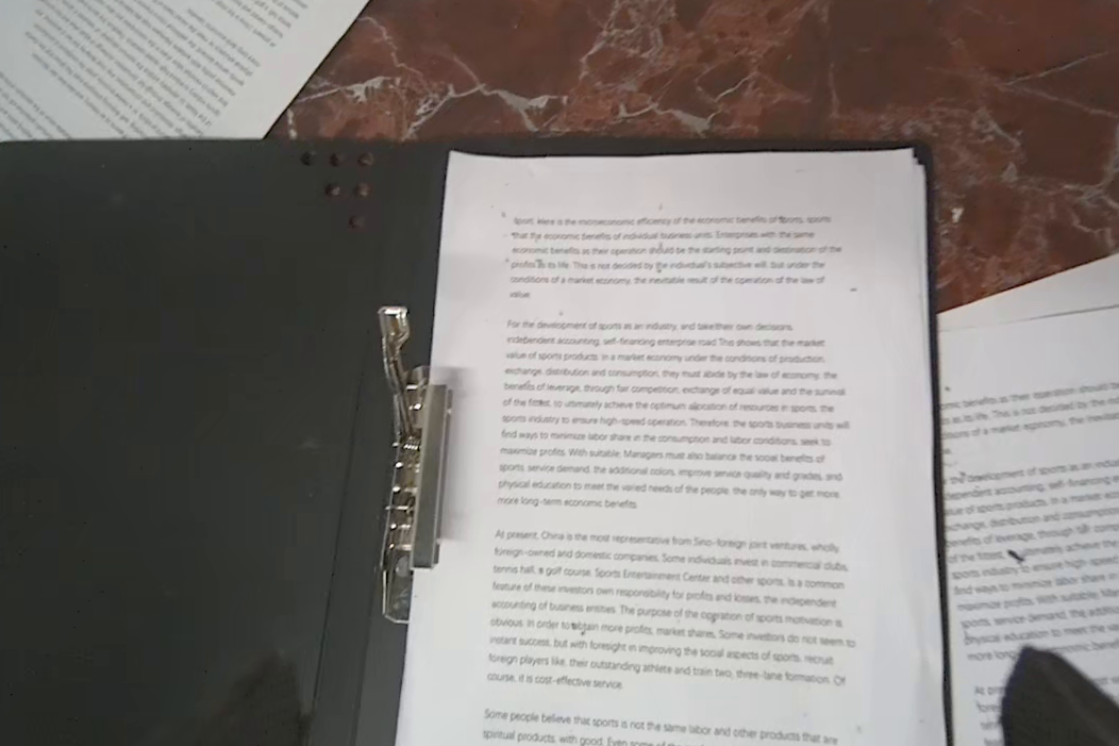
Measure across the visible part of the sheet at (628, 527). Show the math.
Real span ≈ 20.1 cm
Edge pixels: (443, 527), (934, 527)
Span in pixels = 934 - 443 = 491 px
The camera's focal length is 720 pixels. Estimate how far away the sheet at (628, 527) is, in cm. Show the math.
Depth = focal length · real span / span in pixels = 720 · 20.1 / 491 = 29.5 cm
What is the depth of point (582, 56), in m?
0.360
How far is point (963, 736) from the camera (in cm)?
26.9
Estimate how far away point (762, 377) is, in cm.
30.8
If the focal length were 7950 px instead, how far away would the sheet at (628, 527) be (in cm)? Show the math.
Depth = focal length · real span / span in pixels = 7950 · 20.1 / 491 = 325.4 cm
